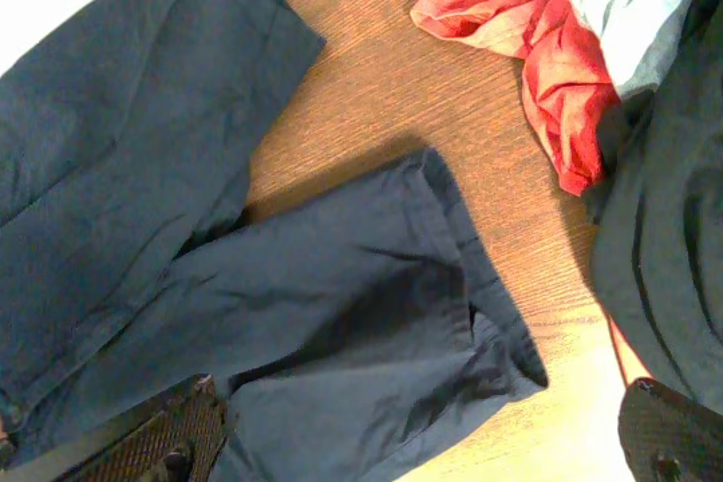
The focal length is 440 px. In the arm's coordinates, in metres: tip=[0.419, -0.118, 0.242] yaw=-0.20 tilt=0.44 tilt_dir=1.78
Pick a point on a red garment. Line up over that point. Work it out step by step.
Red garment: at (526, 28)
Where the gripper would land: (478, 276)
Offset right in the picture ≈ 0.032 m
Offset up in the picture ≈ 0.180 m
Picture right, in the arm's axes = (cos(yaw), sin(yaw)) = (cos(-0.20), sin(-0.20)) = (0.980, -0.199)
Picture up, in the arm's axes = (-sin(yaw), cos(yaw)) = (0.199, 0.980)
Move = offset right × picture right + offset up × picture up = 0.032 × (0.980, -0.199) + 0.180 × (0.199, 0.980) = (0.067, 0.170) m
Goal = tip + move = (0.419, -0.118) + (0.067, 0.170) = (0.486, 0.052) m
Length of the move = √(0.067² + 0.170²) = 0.183 m
Lined up already (within 0.02 m)? 0.183 ≥ 0.02, so no
